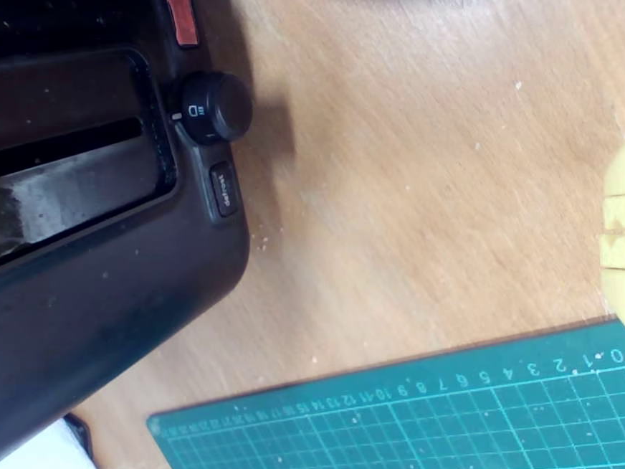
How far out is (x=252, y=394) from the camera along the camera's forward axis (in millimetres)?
419

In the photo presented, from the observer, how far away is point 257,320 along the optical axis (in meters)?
0.389

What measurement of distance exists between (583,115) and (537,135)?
0.068ft

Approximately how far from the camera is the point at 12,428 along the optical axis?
7.62 inches

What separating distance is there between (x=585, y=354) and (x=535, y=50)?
15.4 centimetres

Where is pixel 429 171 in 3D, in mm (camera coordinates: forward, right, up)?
(285, 63, 34)

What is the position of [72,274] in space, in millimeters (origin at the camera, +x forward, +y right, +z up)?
(212, -96, -16)

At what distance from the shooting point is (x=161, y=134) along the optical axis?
260 mm

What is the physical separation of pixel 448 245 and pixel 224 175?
130mm

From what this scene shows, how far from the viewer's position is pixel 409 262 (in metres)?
0.310

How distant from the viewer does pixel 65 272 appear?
0.688ft

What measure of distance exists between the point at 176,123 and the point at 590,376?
24.9cm

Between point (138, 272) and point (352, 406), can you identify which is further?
point (352, 406)

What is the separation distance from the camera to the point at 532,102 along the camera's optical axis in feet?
0.823

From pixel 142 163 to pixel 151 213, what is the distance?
0.024 m

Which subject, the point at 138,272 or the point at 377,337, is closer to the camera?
the point at 138,272

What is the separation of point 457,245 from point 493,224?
0.023 m

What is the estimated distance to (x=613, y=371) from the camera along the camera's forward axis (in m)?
0.272

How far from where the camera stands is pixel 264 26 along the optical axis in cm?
30.5

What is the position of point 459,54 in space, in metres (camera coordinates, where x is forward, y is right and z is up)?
(0.259, 0.071, 0.086)

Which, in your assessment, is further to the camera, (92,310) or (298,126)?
(298,126)
